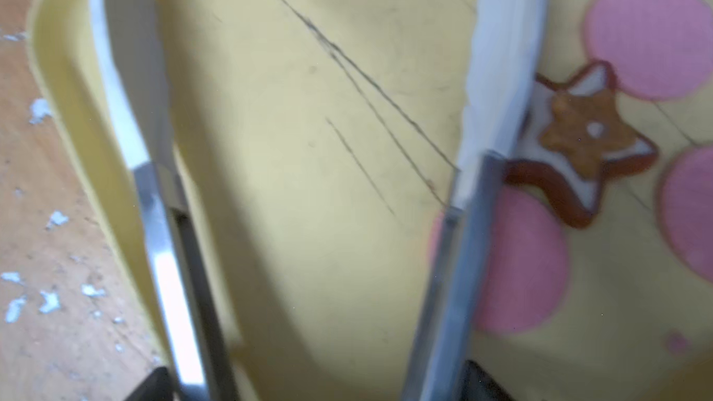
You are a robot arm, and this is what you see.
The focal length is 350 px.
How far must the end effector move forward until its tips are level with the pink round cookies at 651,34? Tell me briefly.
Answer:
Around 7.0 cm to go.
How far must the end effector move forward until its tips are level with the yellow tray at 315,89? Tell me briefly.
Answer:
Around 6.3 cm to go.
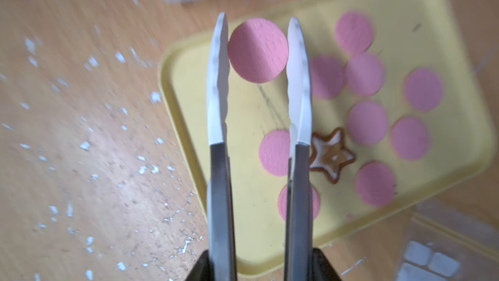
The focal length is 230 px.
How far must the end effector move forward until its tips are level with the brown star cookie at 331,155? Tell me briefly.
Answer:
Around 12.4 cm to go.
How far must the end effector move forward until its tips are level with the yellow tray at 446,20? Tell me briefly.
Answer:
Around 21.2 cm to go.
